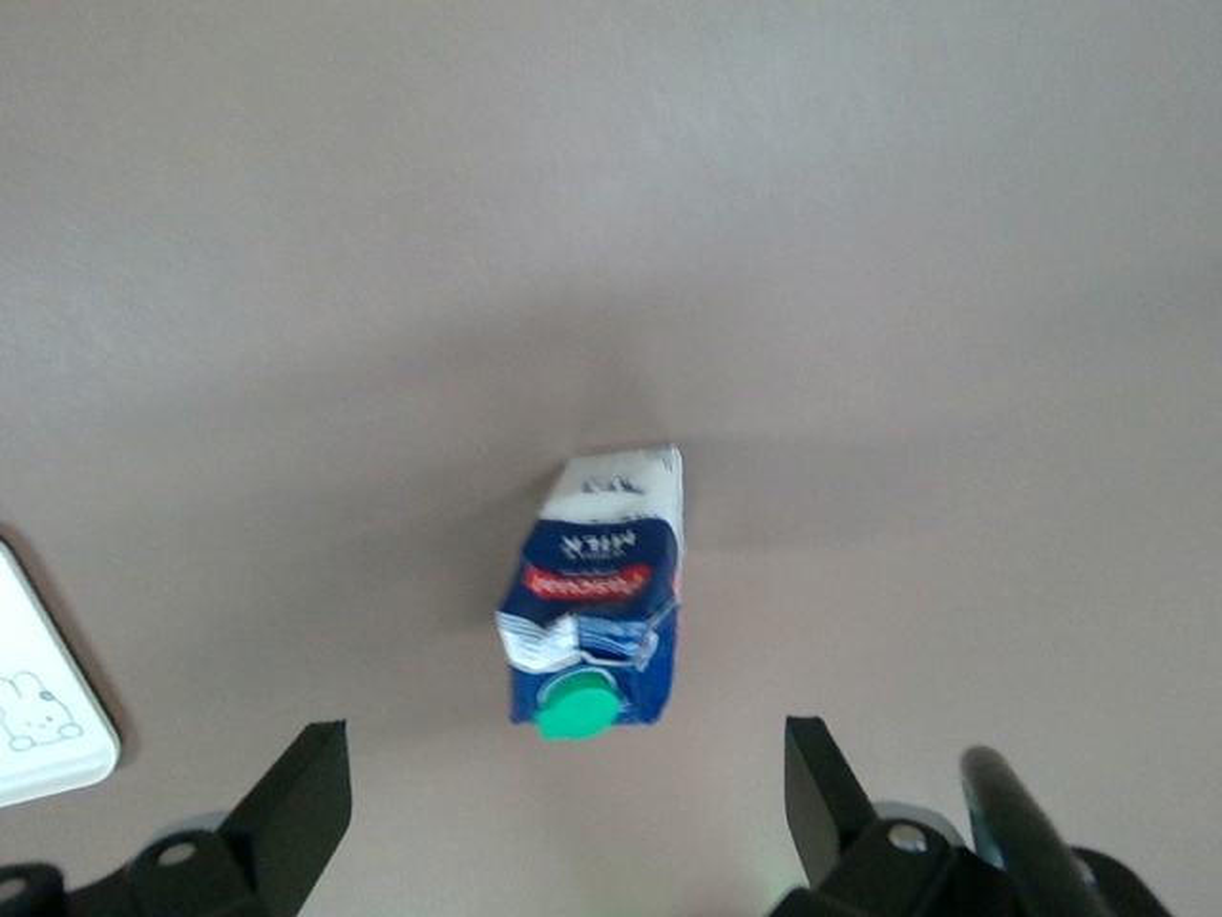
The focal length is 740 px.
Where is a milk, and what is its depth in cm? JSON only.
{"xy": [602, 583], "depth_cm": 32.2}
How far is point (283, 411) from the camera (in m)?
0.48
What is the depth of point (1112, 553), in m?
0.50
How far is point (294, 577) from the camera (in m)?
0.52
